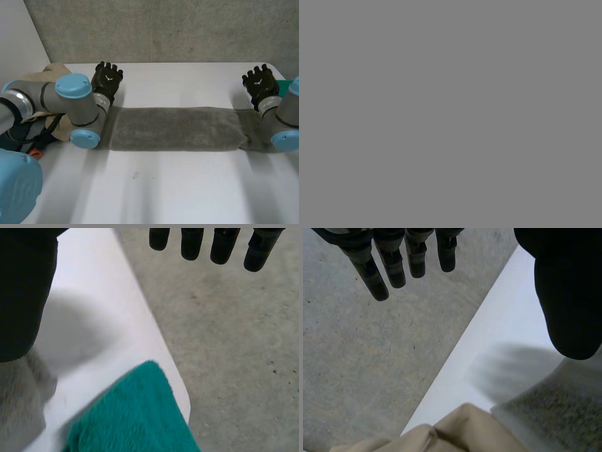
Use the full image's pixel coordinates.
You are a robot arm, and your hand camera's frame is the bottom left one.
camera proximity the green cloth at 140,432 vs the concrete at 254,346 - the green cloth
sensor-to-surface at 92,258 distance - 0.35 m
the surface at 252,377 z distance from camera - 0.53 m
